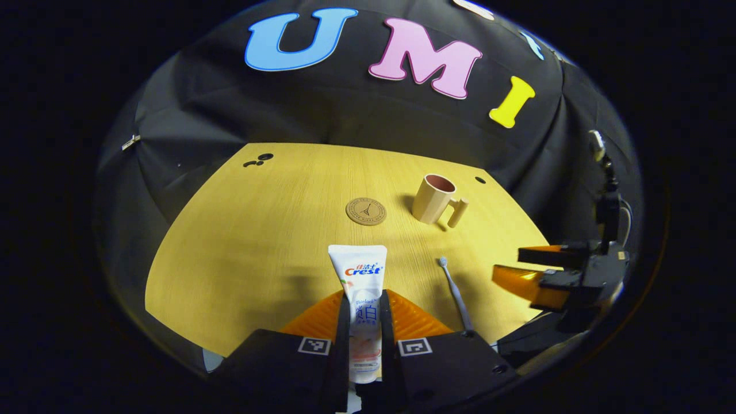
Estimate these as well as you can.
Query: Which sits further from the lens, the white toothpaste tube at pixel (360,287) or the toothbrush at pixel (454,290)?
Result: the toothbrush
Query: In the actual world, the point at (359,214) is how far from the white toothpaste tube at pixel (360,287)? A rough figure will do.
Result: 0.30 m
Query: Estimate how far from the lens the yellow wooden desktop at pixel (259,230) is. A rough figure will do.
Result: 0.32 m
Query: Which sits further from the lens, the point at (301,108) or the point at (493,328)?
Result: the point at (301,108)
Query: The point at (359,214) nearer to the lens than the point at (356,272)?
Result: no
